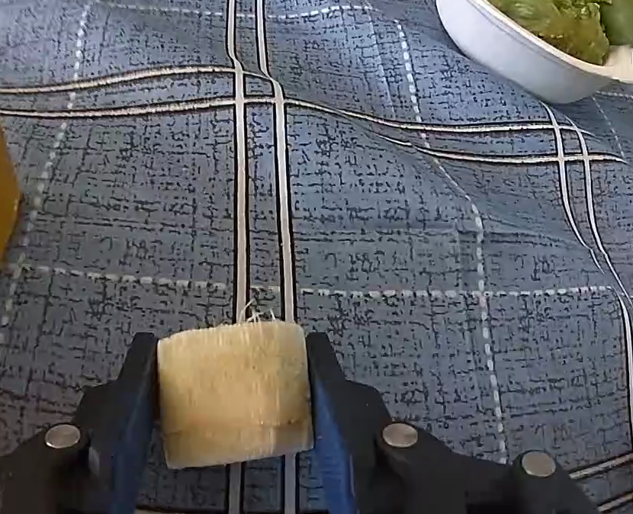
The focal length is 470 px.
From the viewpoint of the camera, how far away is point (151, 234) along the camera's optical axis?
143 millimetres

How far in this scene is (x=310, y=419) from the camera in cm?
10.0

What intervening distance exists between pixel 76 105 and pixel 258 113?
76 mm

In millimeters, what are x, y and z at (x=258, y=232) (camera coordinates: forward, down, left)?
(154, -8, 19)

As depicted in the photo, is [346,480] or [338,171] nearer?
[346,480]

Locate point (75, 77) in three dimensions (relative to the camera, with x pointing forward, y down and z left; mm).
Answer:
(168, -76, 100)

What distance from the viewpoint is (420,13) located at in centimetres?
25.2

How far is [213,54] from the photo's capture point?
0.616 ft

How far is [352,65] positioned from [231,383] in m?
0.167

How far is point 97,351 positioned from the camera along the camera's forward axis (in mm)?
121

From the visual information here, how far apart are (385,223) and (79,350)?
0.106 meters

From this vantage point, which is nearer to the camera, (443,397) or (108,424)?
(108,424)

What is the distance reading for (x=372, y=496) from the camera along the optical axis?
71mm

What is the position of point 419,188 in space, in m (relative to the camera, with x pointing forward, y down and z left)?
(0.161, -0.023, -0.036)

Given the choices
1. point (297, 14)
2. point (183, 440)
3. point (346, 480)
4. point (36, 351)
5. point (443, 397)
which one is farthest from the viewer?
point (297, 14)

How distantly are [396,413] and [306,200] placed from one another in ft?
0.249

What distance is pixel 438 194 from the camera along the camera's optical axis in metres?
0.161

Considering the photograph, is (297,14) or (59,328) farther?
(297,14)

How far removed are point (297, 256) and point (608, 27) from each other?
0.235 m

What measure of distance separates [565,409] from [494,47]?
0.544 ft

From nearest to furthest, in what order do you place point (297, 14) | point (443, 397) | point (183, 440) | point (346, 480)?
1. point (346, 480)
2. point (183, 440)
3. point (443, 397)
4. point (297, 14)

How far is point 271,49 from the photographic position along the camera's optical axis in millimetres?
204

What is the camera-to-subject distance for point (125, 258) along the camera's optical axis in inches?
5.40
